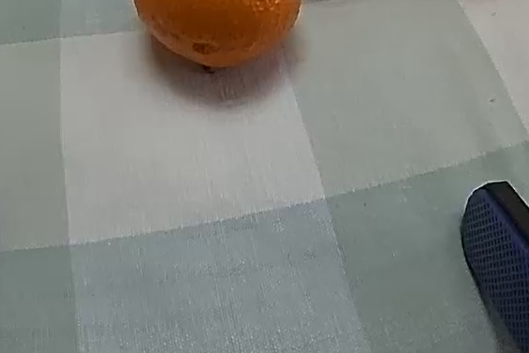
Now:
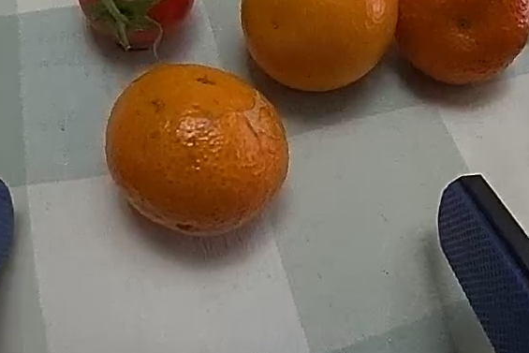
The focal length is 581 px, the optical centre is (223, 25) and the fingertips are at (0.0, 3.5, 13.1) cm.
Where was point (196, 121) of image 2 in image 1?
out of view
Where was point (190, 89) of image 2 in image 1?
out of view
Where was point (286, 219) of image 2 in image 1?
[301, 68]
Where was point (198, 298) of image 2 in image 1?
[214, 132]
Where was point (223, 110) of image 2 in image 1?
out of view
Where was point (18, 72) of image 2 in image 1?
out of view
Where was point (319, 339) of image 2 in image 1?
[334, 180]
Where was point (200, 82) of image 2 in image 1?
out of view
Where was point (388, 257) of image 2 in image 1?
[403, 111]
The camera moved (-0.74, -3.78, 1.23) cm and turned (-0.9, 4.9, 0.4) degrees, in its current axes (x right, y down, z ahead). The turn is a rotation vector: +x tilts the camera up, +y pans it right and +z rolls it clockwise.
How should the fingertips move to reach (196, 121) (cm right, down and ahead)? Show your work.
Same point in image 1: out of view, so can't triangulate
Depth by eye ~ 11.2 cm
Right of the camera = (x - centre x) * depth / focal length = (196 - 223) * 11.2 / 581 = -0.5 cm
Down from the camera = (y - centre y) * depth / focal length = (121 - 25) * 11.2 / 581 = 1.9 cm
Offset = (right, down, depth) - fingertips = (-0.5, 1.9, 11.2) - (0.0, 3.5, 13.1) = (-0.5, -1.6, -1.9) cm
Is that point where the fingertips would close? no
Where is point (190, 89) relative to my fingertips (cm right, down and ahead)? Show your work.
Same point in image 1: out of view, so can't triangulate
Depth by eye ~ 11.8 cm
Right of the camera = (x - centre x) * depth / focal length = (190 - 223) * 11.8 / 581 = -0.7 cm
Down from the camera = (y - centre y) * depth / focal length = (89 - 25) * 11.8 / 581 = 1.3 cm
Offset = (right, down, depth) - fingertips = (-0.7, 1.3, 11.8) - (0.0, 3.5, 13.1) = (-0.7, -2.2, -1.3) cm
Is that point where the fingertips would close? no
